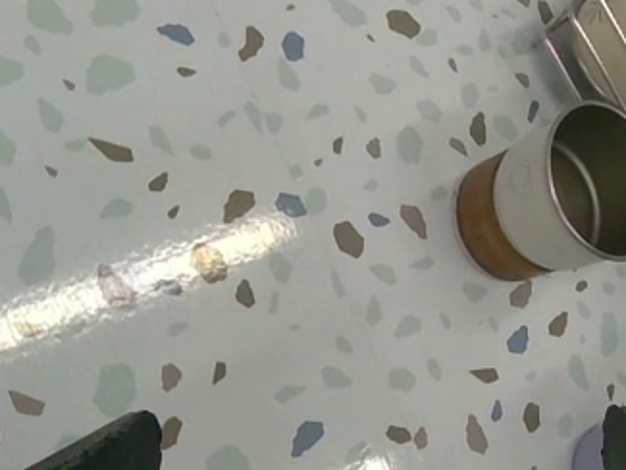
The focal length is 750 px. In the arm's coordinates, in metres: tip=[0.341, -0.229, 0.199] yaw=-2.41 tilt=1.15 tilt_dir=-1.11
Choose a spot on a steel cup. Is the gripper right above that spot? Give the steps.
Steel cup: pixel (551, 189)
Going straight down, the gripper lands at: (162, 447)
Offset right in the image ≈ 0.140 m
Offset up in the image ≈ 0.111 m
Image right, in the arm's axes = (cos(yaw), sin(yaw)) = (cos(-2.41), sin(-2.41)) = (-0.744, -0.668)
Image up, in the arm's axes = (-sin(yaw), cos(yaw)) = (0.668, -0.744)
Move = offset right * image right + offset up * image up = 0.140 * (-0.744, -0.668) + 0.111 * (0.668, -0.744) = (-0.030, -0.176) m
New position = tip + move = (0.341, -0.229) + (-0.030, -0.176) = (0.311, -0.405) m
Distance to move = sqrt((-0.030)^2 + (-0.176)^2) = 0.179 m
Lined up (within 0.02 m)? 0.179 >= 0.02, so no
